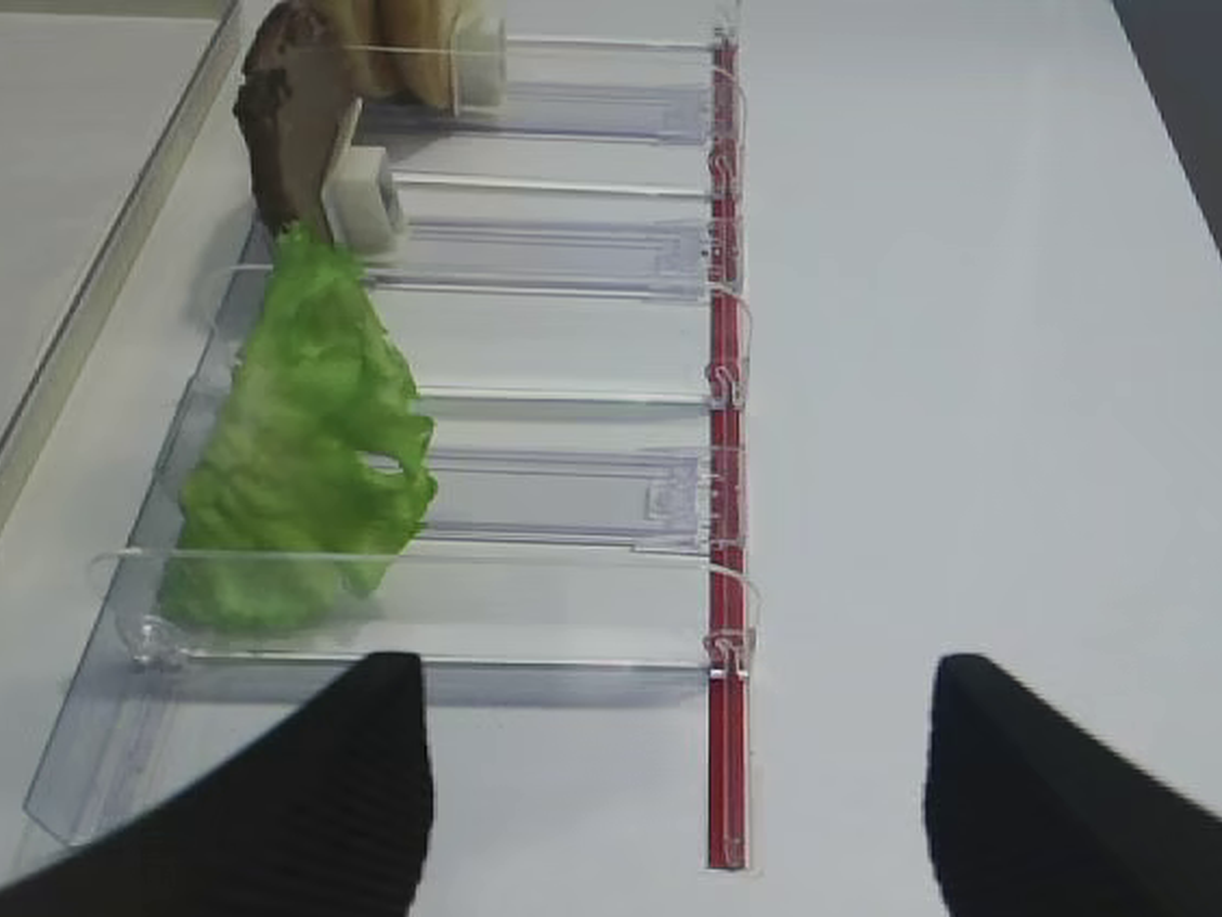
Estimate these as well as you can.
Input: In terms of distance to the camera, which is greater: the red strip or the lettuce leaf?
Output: The red strip is farther.
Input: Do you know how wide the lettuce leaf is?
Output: Best guess: 64mm.
